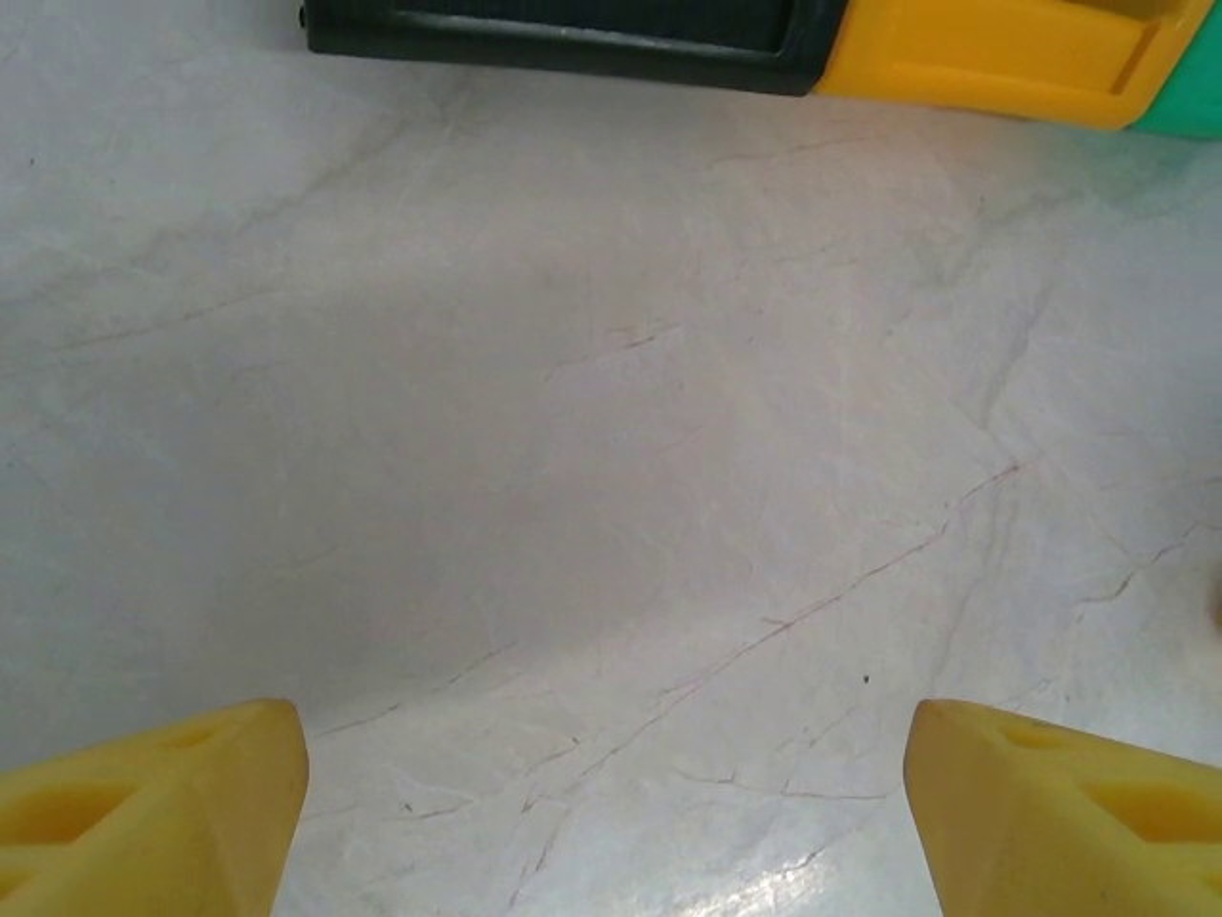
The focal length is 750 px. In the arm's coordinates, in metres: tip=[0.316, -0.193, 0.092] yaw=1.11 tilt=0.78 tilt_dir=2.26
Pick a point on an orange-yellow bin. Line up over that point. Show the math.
Orange-yellow bin: at (993, 58)
Where the gripper would land: (476, 706)
Error right in the picture ~ 0.124 m
Error up in the picture ~ 0.163 m
Picture right, in the arm's axes = (cos(yaw), sin(yaw)) = (cos(1.11), sin(1.11)) = (0.445, 0.896)
Picture up, in the arm's axes = (-sin(yaw), cos(yaw)) = (-0.896, 0.445)
Move = error right * picture right + error up * picture up = 0.124 * (0.445, 0.896) + 0.163 * (-0.896, 0.445) = (-0.091, 0.184) m
Target = tip + move = (0.316, -0.193) + (-0.091, 0.184) = (0.225, -0.009) m
Length of the move = sqrt((-0.091)**2 + 0.184**2) = 0.205 m
Lined up before the move (within 0.02 m)? 0.205 >= 0.02, so no
